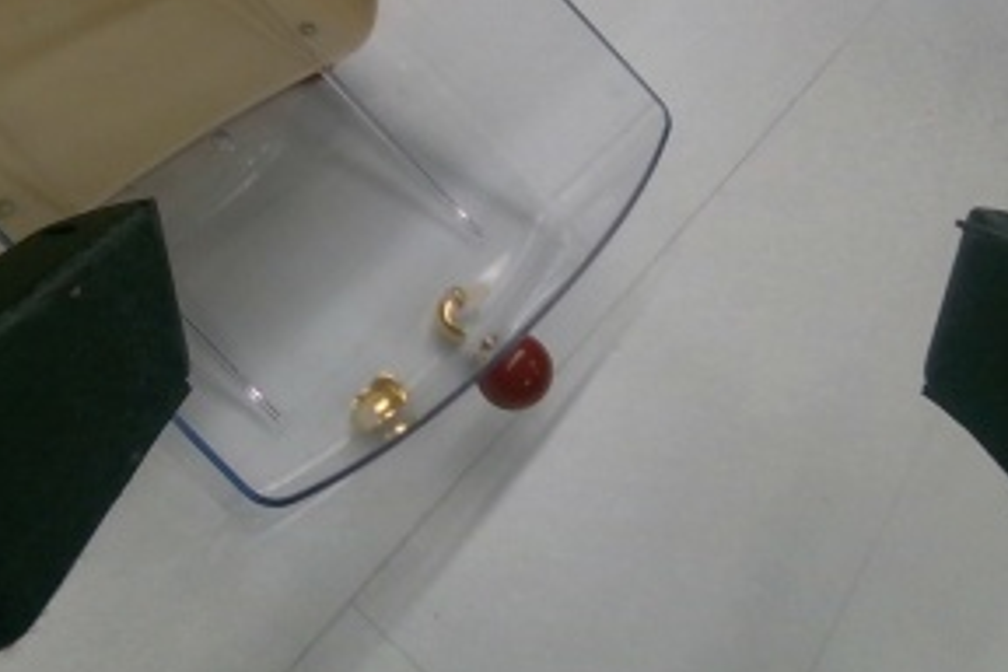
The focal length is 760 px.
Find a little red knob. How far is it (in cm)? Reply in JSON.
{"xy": [516, 372], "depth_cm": 16.3}
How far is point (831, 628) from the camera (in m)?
0.183
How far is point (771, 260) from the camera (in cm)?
23.5
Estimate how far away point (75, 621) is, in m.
0.153
